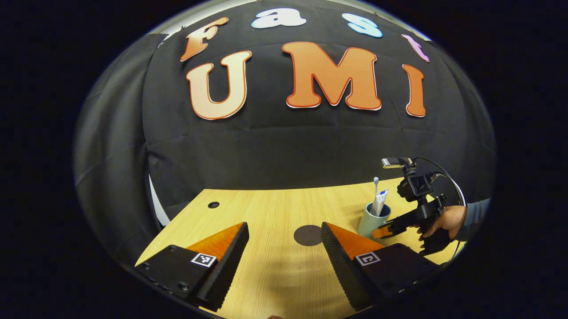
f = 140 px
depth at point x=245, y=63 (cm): 39.9
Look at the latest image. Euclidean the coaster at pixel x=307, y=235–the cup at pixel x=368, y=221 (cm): 18.3
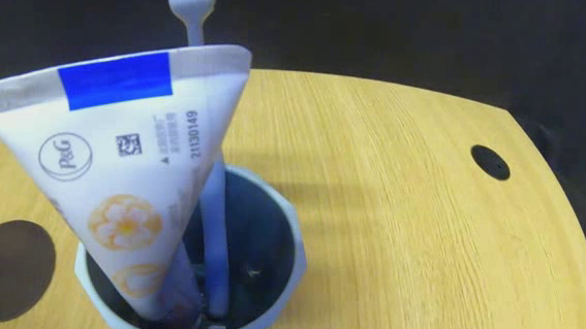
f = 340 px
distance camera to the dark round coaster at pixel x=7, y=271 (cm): 16.1
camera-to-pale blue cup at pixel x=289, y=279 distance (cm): 10.3
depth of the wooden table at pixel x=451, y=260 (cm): 23.5
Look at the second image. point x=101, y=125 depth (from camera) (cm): 5.5
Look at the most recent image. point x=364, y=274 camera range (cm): 21.3
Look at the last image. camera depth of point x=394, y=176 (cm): 29.0
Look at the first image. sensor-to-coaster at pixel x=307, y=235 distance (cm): 37.1
